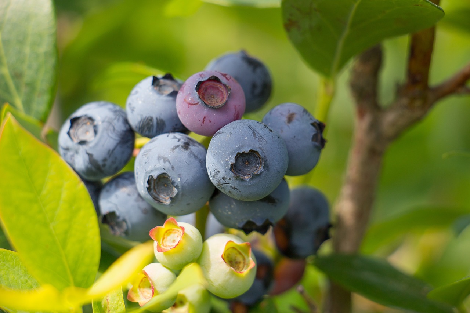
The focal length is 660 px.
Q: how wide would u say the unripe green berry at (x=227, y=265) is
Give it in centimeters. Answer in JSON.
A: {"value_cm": 1.1}
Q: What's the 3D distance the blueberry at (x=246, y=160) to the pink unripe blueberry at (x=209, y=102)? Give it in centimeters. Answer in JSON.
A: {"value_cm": 1.5}
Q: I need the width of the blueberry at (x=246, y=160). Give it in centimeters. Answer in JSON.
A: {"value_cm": 1.6}
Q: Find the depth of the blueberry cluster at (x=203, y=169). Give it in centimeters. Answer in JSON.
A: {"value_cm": 13.3}
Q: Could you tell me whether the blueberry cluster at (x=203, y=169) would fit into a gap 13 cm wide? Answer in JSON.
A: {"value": true}
